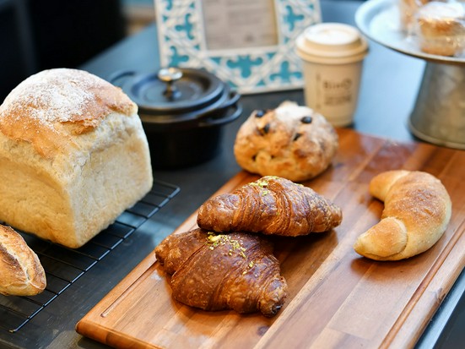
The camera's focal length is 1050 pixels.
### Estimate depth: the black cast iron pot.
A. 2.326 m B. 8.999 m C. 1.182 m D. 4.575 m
C. 1.182 m

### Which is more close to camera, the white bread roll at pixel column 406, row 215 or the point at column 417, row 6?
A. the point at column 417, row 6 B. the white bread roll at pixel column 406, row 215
B. the white bread roll at pixel column 406, row 215

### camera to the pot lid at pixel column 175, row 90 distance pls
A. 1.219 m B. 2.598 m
A. 1.219 m

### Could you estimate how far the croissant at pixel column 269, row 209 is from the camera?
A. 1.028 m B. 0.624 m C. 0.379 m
A. 1.028 m

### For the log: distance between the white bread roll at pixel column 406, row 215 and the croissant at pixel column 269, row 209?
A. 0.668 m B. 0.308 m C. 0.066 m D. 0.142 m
D. 0.142 m

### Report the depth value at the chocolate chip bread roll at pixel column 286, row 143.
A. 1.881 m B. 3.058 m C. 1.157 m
C. 1.157 m

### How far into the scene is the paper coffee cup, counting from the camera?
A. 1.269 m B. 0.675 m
A. 1.269 m

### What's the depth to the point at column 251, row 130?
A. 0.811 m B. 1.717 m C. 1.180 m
C. 1.180 m

